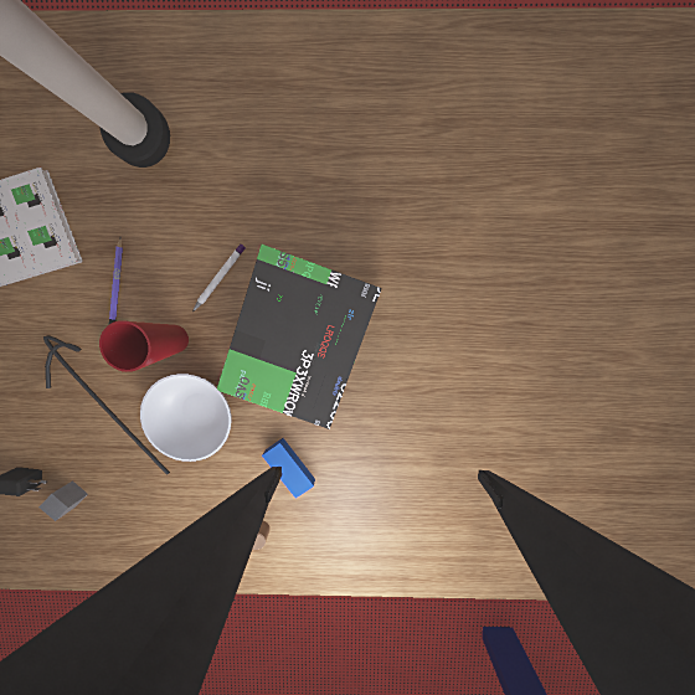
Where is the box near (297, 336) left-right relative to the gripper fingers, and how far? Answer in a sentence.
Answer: The sideways correction needed to align the end effector with the box near (297, 336) is 0.089 m left.
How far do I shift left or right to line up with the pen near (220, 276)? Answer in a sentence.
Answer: The sideways correction needed to align the end effector with the pen near (220, 276) is 0.222 m left.
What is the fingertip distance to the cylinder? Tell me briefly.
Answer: Measured from the fingertips, the cylinder is 0.442 m away.
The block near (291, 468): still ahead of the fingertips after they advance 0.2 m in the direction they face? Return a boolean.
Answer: true
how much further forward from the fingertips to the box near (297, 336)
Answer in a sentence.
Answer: Measured along the approach axis, the fingertips are short of the box near (297, 336) by 0.235 m.
